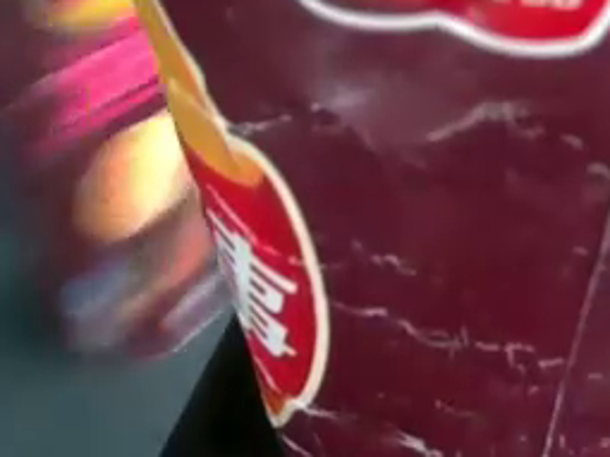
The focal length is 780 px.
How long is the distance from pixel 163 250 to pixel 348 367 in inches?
12.45

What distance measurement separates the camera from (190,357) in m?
0.324

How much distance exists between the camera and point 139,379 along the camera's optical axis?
0.315m

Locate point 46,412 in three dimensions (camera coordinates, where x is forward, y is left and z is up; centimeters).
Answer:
(30.2, 9.5, -6.9)

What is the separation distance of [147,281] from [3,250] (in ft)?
0.211

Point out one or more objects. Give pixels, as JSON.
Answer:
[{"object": "held can", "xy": [592, 247]}]

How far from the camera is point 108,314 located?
337 mm

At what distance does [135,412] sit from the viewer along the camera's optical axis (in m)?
0.304

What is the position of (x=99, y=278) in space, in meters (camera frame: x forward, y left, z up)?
(0.350, 0.088, -0.022)

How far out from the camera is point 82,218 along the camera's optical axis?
14.57 inches

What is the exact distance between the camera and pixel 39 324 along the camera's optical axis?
0.333m

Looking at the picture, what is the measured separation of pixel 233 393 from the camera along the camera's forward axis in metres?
0.087

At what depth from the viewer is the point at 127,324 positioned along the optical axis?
0.334 m
